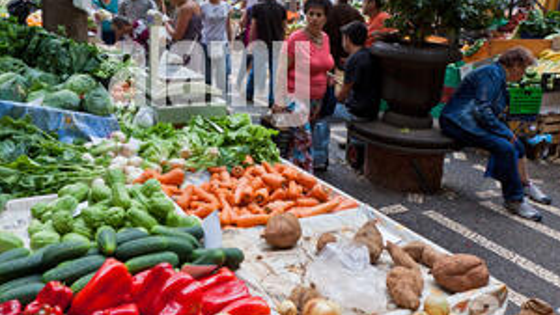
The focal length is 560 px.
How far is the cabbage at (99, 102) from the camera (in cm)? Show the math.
Edge pixels: (81, 103), (113, 103)
Real size ≈ 23.4 cm
Size in the image = 113 − 81 = 32 px
Distance = focal length × real size / size in the image = 560 × 23.4 / 32 = 409.5 cm
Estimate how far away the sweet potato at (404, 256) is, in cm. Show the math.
Edge pixels: (387, 242), (414, 269)
Real size ≈ 17.9 cm
Size in the image = √((414 − 387)² + (269 − 242)²) = 38 px
Distance = focal length × real size / size in the image = 560 × 17.9 / 38 = 263.8 cm
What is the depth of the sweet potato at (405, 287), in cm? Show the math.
Edge pixels: (404, 266), (404, 308)
Real size ≈ 17.7 cm
Size in the image = 308 − 266 = 42 px
Distance = focal length × real size / size in the image = 560 × 17.7 / 42 = 236.0 cm
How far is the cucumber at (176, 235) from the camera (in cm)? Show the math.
Edge pixels: (151, 229), (201, 245)
Real size ≈ 23.7 cm
Size in the image = √((201 − 151)² + (245 − 229)²) = 52 px
Distance = focal length × real size / size in the image = 560 × 23.7 / 52 = 255.2 cm
